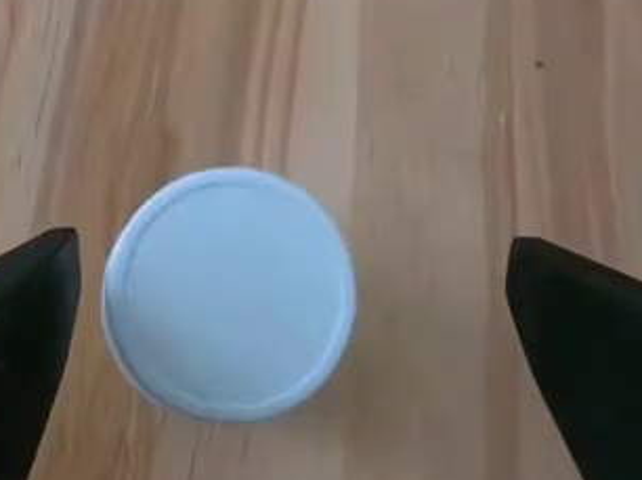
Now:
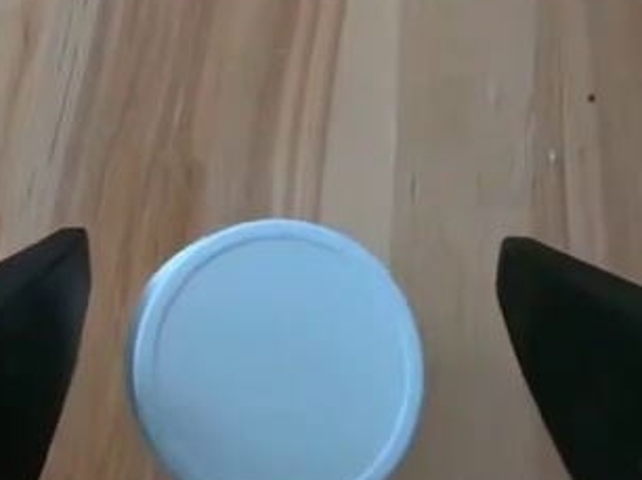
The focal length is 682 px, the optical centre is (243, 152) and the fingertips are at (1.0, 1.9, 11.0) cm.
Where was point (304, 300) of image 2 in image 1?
[255, 234]
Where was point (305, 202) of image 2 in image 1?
[272, 164]
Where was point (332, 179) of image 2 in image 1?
[297, 143]
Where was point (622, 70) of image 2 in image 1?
[567, 38]
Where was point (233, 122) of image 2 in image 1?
[206, 92]
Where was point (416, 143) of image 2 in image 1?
[375, 108]
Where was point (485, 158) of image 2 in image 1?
[439, 120]
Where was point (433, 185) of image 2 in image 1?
[390, 146]
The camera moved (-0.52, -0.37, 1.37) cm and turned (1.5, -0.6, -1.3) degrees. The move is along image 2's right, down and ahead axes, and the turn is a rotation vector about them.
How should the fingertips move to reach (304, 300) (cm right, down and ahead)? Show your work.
In image 1: (255, 234)
Lens distortion: small
With the camera's turn undone = (255, 234) rotated by (-1.5, 0.6, 1.3) degrees = (260, 253)
Parallax in y = 253 - 300 = -47 px
Pixels from centre = 253 - 152 = 101 px
Depth = (focal length * move down - pixels from centre * move ahead) / parallax = (682 * (-0.37) - 101 * 1.37) / (-47) = (-252.34 - 138.37) / (-47) = -390.71 / (-47) = 8.3 cm
Right of the camera = (x - centre x) * depth / focal length = (304 - 243) * 8.3 / 682 = 0.7 cm
Down from the camera = (y - centre y) * depth / focal length = (300 - 152) * 8.3 / 682 = 1.8 cm
From the fingertips = (right, down, depth) - fingertips = (0.7, 1.8, 8.3) - (1.0, 1.9, 11.0) = (-0.3, -0.1, -2.7) cm
Would the fingertips close on that exact spot? maybe
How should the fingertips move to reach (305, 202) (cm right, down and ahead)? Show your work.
In image 1: (272, 164)
Lens distortion: small
With the camera's turn undone = (272, 164) rotated by (-1.5, 0.6, 1.3) degrees = (279, 183)
Parallax in x = 279 - 305 = -26 px
Pixels from centre = 279 - 243 = 36 px
Depth = (focal length * move right - pixels from centre * move ahead) / parallax = (682 * (-0.52) - 36 * 1.37) / (-26) = (-354.64 - 49.32) / (-26) = -403.96 / (-26) = 15.5 cm
Right of the camera = (x - centre x) * depth / focal length = (305 - 243) * 15.5 / 682 = 1.4 cm
Down from the camera = (y - centre y) * depth / focal length = (202 - 152) * 15.5 / 682 = 1.1 cm
From the fingertips = (right, down, depth) - fingertips = (1.4, 1.1, 15.5) - (1.0, 1.9, 11.0) = (0.4, -0.8, 4.5) cm
Would the fingertips close on that exact spot? no
